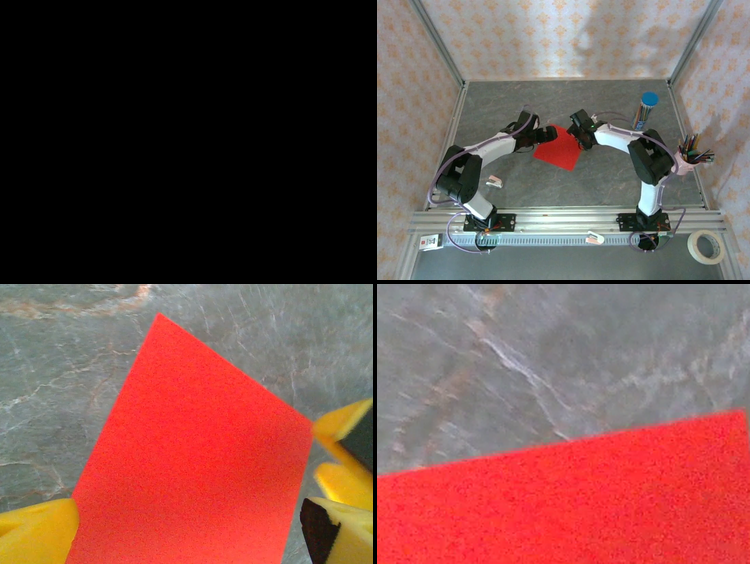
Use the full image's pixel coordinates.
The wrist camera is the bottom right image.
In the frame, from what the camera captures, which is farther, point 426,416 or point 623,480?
point 426,416

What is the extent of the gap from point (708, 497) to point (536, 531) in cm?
4.0

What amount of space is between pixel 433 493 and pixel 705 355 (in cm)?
7.4

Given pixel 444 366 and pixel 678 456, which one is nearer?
pixel 678 456

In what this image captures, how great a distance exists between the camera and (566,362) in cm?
11.8

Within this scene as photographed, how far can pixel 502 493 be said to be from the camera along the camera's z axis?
12.6 centimetres

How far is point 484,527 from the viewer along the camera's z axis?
0.422 feet

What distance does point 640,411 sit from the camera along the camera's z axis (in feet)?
0.37

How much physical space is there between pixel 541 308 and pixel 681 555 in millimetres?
61

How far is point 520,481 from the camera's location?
0.12m

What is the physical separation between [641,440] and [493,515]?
41 millimetres

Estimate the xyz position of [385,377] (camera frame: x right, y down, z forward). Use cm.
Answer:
(-4.6, -1.2, 13.9)

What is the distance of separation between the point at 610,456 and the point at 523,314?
37 millimetres

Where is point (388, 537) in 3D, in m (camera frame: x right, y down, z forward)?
(-0.048, 0.031, 0.142)

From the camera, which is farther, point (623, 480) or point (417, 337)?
point (417, 337)

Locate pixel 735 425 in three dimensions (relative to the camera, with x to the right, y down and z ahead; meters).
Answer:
(0.033, 0.000, 0.104)

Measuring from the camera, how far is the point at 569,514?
0.12m

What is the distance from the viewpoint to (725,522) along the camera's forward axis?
0.10 metres

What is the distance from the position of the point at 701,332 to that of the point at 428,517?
0.08 meters

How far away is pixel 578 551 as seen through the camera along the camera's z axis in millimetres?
119

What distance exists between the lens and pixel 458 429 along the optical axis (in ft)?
0.43
